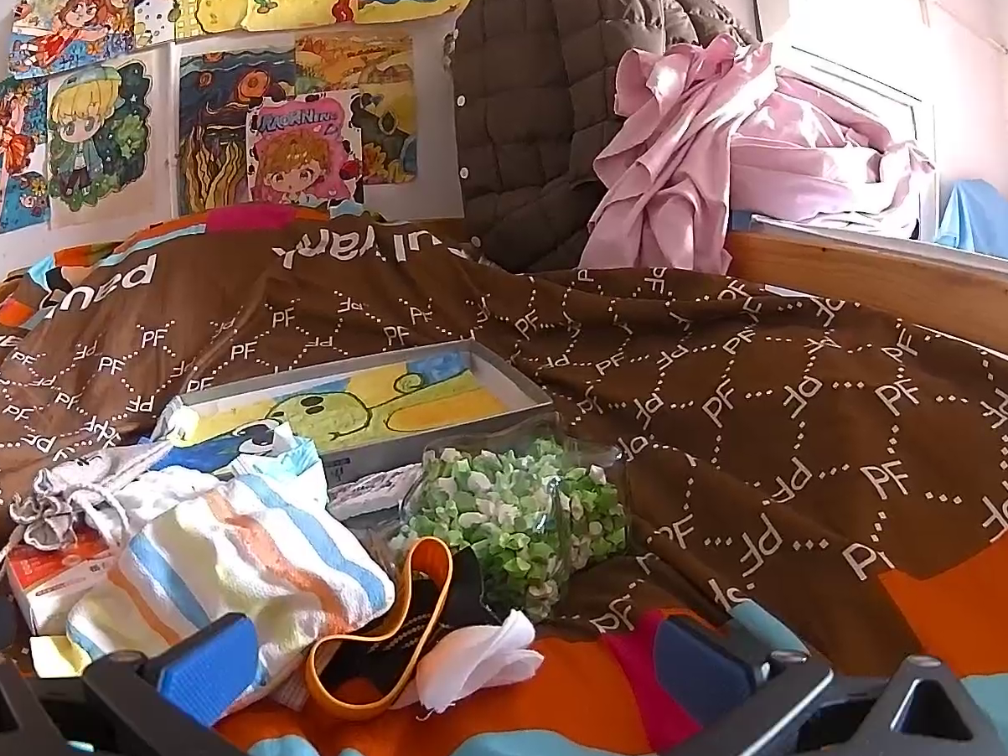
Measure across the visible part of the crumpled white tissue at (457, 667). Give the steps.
True size ~ 6.1 cm
Edge pixels: (409, 687), (535, 638)
Apparent size = sqrt((535 - 409)**2 + (687 - 638)**2) = 135 px
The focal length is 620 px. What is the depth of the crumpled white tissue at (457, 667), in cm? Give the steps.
Distance from the camera = focal length * true size / apparent size = 620 * 6.1 / 135 = 28.0 cm
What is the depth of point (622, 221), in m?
0.67
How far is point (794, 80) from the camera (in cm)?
64.5
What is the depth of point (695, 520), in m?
0.39
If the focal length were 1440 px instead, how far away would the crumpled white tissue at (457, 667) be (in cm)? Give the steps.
Distance from the camera = focal length * true size / apparent size = 1440 * 6.1 / 135 = 65.1 cm
